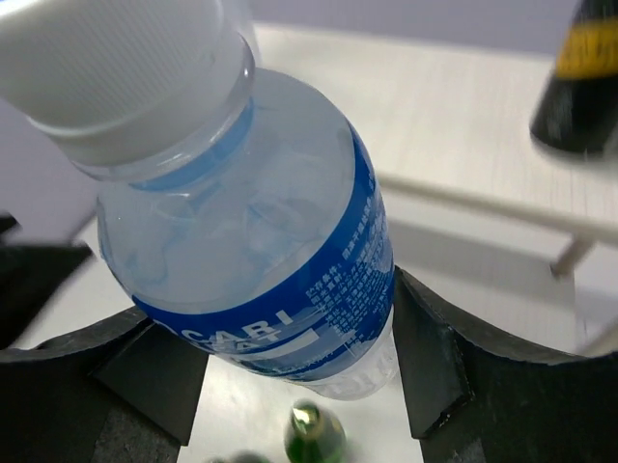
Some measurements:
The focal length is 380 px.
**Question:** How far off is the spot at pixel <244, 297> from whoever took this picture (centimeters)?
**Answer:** 7.4 cm

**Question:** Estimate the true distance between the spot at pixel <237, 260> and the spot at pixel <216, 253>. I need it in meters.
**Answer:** 0.004 m

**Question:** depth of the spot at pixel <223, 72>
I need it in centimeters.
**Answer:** 6.5 cm

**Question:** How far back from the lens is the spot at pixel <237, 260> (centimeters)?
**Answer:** 7.2 cm

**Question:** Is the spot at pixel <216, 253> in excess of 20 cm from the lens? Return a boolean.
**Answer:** false

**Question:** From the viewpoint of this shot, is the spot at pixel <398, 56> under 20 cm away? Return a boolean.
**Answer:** false

